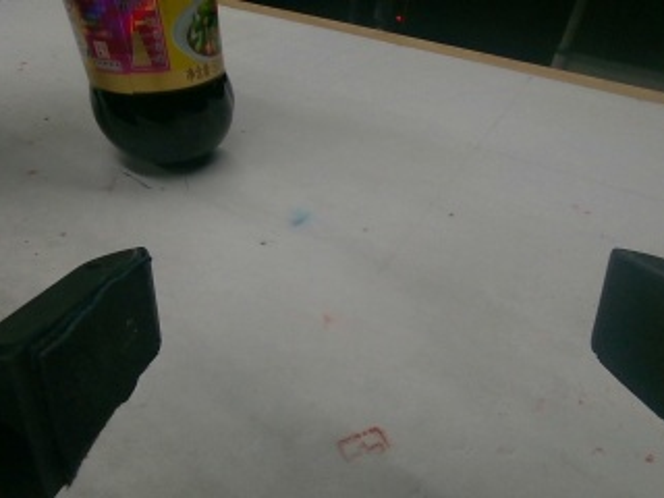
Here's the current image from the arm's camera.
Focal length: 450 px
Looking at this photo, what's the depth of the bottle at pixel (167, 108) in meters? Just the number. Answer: 0.197
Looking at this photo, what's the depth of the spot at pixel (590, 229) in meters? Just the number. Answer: 0.213
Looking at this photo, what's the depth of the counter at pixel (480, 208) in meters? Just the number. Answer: 0.221
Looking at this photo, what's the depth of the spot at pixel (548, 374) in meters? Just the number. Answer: 0.149
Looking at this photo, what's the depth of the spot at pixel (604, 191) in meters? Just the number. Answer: 0.240
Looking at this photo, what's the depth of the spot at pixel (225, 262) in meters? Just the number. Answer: 0.182
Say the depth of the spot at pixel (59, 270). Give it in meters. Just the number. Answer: 0.173
